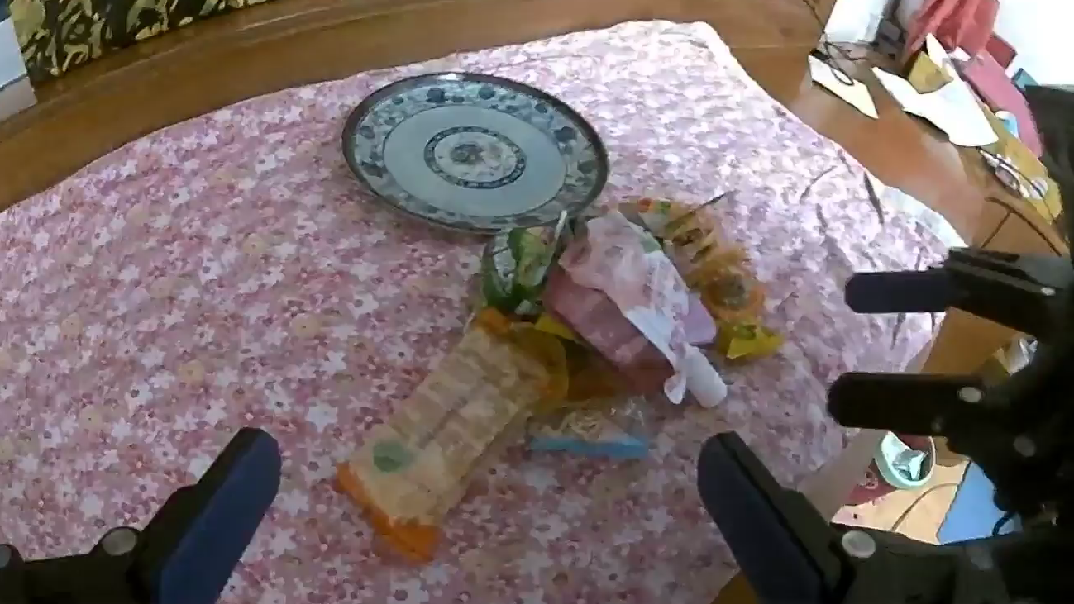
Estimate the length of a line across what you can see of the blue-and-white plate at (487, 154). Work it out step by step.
Physical size ≈ 17.6 cm
Edge pixels: (343, 130), (607, 175)
Apparent size = √((607 − 343)² + (175 − 130)²) = 268 px
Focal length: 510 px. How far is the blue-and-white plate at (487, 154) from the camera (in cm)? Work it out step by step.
Depth = focal length × physical size ÷ apparent size = 510 × 17.6 ÷ 268 = 33.5 cm
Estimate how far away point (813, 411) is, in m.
0.210
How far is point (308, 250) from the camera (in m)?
0.266
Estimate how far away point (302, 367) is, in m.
0.219
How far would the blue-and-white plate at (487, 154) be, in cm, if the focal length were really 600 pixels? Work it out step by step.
Depth = focal length × physical size ÷ apparent size = 600 × 17.6 ÷ 268 = 39.4 cm
